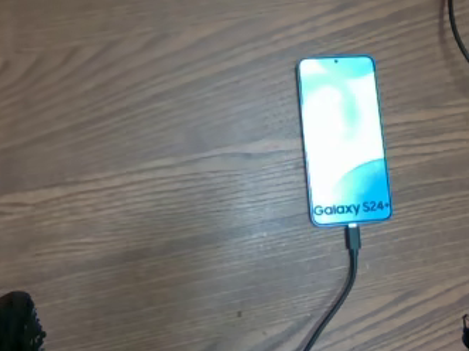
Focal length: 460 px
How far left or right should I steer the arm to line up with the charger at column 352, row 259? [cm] From here, 8.0 cm to the right.
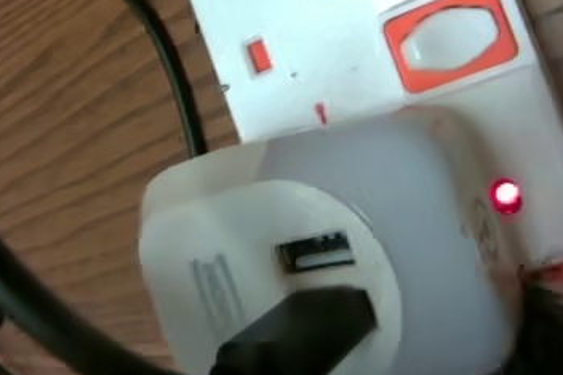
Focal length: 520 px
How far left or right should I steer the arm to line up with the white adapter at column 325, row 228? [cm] From here, 1.3 cm to the right.
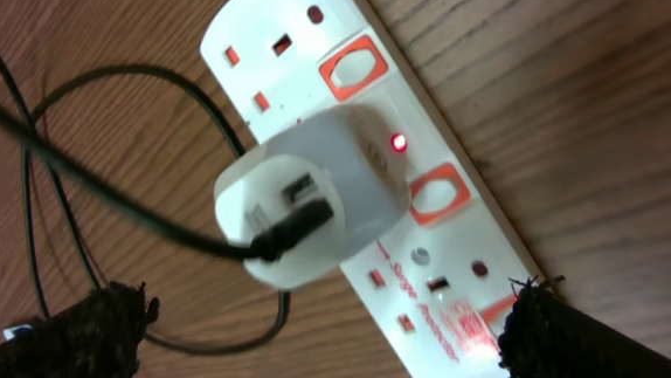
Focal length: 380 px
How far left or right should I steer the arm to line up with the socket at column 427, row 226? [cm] From here, 3.5 cm to the right.
